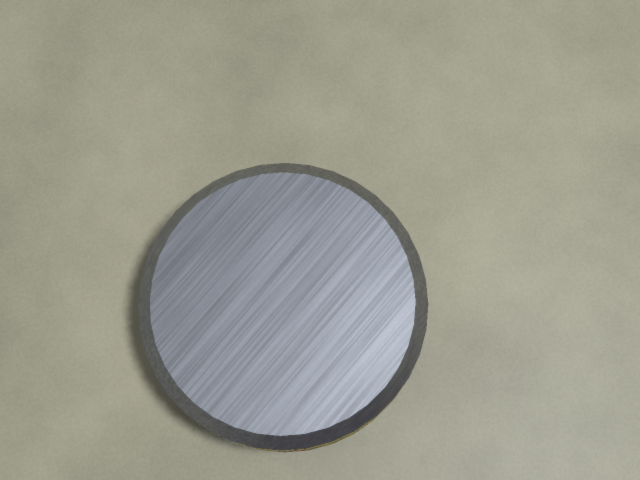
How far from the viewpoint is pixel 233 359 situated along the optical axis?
0.326 metres

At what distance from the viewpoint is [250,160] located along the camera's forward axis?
0.374 meters

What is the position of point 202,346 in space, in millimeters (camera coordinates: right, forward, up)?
(-34, 327, -31)

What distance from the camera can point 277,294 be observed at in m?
0.329

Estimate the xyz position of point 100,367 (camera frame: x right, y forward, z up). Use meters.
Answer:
(-0.070, 0.361, -0.040)

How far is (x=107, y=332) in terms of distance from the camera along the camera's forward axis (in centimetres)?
36.3

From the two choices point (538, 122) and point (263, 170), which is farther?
point (538, 122)

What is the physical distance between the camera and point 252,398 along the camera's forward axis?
32.3cm

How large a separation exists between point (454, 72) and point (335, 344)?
4.28 inches

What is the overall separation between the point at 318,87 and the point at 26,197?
0.103 m

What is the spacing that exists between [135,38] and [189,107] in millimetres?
31

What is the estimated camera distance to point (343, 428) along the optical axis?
1.061ft

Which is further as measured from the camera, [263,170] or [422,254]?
[422,254]

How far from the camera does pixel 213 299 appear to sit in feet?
1.080

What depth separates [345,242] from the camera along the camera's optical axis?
332 mm

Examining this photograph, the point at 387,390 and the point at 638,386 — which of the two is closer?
the point at 387,390

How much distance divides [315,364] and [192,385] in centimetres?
3.6

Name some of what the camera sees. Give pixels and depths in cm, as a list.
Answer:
- can [283, 307]: 32.9 cm
